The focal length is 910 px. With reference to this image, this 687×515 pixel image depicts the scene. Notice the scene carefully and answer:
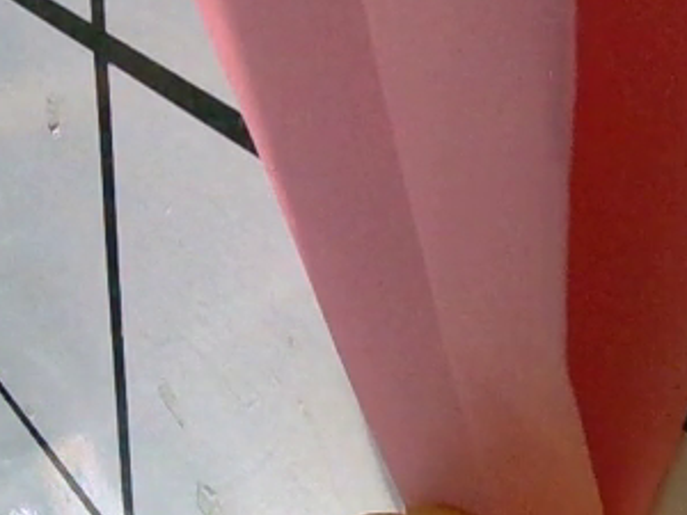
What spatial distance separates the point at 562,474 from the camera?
0.245 ft

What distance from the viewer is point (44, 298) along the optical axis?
170 millimetres

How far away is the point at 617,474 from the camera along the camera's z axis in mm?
70

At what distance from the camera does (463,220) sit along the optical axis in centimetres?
7.3

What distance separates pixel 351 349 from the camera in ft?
0.30

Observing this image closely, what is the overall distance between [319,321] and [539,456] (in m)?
0.03

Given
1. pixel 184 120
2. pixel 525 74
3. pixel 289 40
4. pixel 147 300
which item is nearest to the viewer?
pixel 525 74

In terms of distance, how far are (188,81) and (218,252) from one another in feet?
0.07

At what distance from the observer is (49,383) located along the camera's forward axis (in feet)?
0.60

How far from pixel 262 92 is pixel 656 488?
0.05 meters

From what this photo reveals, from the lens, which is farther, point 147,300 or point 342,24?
point 147,300

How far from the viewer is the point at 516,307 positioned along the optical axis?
7.2 centimetres

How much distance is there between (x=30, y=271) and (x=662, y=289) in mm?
136

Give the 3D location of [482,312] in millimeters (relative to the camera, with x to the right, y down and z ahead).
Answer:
(12, 5, 75)

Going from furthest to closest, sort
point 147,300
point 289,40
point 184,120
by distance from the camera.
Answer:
point 147,300 > point 184,120 > point 289,40

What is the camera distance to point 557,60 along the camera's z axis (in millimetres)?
60

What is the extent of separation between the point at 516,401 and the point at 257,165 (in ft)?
0.13

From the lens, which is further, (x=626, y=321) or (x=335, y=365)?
(x=335, y=365)

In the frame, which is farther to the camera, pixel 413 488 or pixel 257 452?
pixel 257 452

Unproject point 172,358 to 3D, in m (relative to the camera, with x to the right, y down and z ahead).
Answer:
(-0.024, 0.014, 0.132)

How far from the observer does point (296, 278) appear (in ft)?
0.33

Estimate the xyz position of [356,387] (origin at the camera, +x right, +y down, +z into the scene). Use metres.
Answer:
(0.001, 0.013, 0.094)
